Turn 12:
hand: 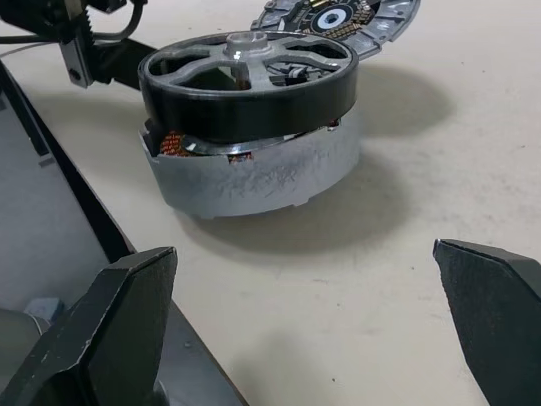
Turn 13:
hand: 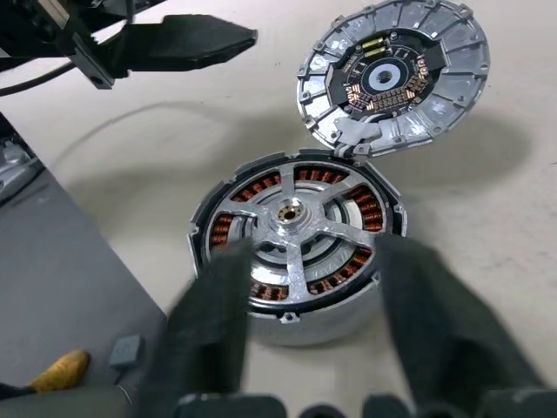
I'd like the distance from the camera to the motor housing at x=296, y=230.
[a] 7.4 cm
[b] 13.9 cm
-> [b]
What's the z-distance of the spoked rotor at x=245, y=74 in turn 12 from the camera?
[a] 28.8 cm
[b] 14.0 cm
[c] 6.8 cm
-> [b]
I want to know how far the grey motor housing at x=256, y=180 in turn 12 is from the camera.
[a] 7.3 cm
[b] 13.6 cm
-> [b]
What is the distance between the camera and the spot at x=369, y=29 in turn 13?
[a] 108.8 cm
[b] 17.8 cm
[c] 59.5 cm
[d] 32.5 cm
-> [b]
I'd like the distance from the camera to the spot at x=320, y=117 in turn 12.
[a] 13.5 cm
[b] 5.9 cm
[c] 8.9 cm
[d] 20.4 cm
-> [a]
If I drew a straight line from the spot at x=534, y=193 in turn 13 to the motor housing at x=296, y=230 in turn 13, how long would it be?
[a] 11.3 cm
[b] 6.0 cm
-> [a]
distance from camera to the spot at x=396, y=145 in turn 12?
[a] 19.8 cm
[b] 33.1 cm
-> [a]
